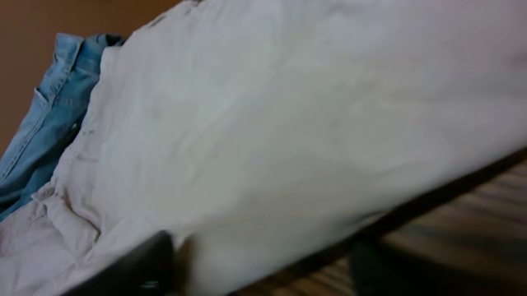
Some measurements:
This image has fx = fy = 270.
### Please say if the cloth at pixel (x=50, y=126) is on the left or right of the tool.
left

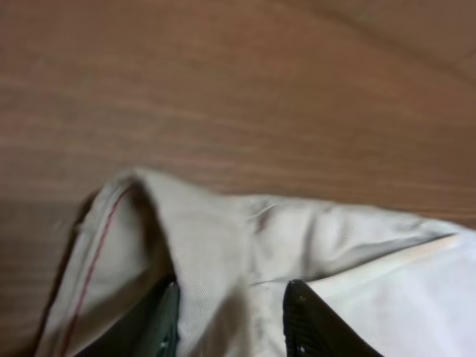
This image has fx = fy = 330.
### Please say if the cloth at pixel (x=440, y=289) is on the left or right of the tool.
right

